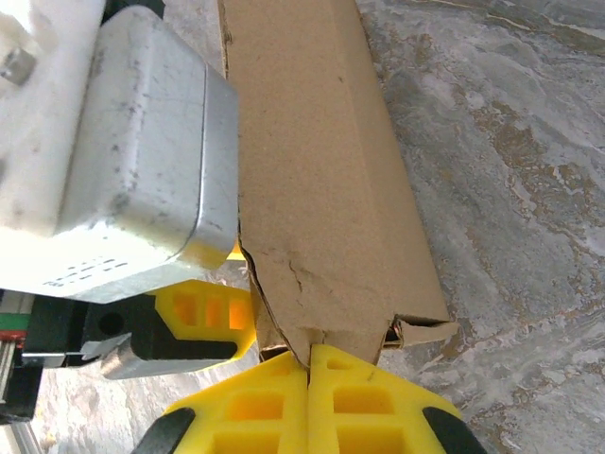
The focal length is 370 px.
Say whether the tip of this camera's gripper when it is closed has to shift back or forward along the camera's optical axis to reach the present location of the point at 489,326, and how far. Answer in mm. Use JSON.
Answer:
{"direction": "forward", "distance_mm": 156}

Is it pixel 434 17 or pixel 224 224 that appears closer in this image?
pixel 224 224

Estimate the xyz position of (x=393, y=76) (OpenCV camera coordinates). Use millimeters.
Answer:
(79, -132, 322)

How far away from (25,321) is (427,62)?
327mm

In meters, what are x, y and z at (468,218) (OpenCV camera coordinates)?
(0.121, -0.007, 0.271)

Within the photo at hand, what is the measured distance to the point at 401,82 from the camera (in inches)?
12.50

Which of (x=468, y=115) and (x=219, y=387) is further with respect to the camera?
(x=468, y=115)

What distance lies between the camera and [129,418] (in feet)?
1.112

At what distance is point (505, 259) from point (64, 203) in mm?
269

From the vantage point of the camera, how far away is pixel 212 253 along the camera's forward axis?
62mm

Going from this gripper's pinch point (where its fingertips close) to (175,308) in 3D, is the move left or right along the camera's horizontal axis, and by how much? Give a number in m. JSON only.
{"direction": "left", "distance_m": 0.042}

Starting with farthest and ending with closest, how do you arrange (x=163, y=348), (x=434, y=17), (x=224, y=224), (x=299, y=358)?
(x=434, y=17) → (x=163, y=348) → (x=299, y=358) → (x=224, y=224)

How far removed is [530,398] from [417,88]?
0.800 ft

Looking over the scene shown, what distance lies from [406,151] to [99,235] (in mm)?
281

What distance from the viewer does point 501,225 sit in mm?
261

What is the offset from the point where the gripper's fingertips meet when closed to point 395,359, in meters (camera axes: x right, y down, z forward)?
(0.065, 0.060, 0.172)

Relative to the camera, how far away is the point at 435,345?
0.849 feet

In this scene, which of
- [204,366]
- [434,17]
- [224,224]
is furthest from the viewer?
[434,17]

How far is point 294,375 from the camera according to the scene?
0.250 feet

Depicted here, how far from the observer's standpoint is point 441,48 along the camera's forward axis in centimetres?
31.1

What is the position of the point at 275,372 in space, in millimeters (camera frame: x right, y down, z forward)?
(-6, 31, 78)

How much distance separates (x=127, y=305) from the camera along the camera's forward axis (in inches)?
4.06

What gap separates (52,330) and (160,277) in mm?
44

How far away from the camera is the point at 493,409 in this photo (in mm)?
236

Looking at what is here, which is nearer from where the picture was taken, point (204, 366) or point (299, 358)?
point (299, 358)

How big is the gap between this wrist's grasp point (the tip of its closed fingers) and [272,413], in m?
0.023
